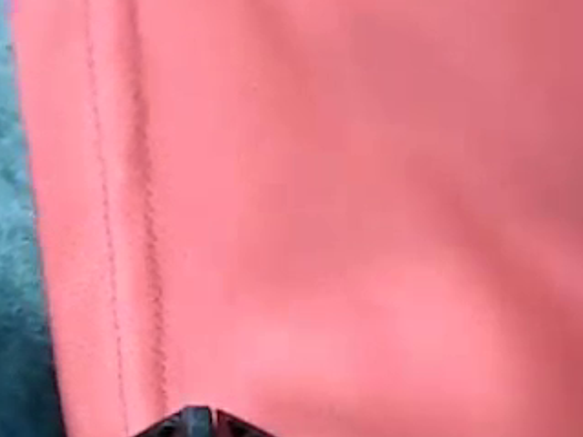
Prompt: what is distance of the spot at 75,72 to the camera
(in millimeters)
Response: around 131 mm

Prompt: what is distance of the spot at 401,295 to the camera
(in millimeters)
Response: around 153 mm

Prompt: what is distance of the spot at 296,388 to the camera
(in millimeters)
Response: around 157 mm

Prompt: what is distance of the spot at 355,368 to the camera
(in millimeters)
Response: around 157 mm

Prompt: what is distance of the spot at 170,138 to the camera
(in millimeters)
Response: around 136 mm

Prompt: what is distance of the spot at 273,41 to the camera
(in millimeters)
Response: around 134 mm

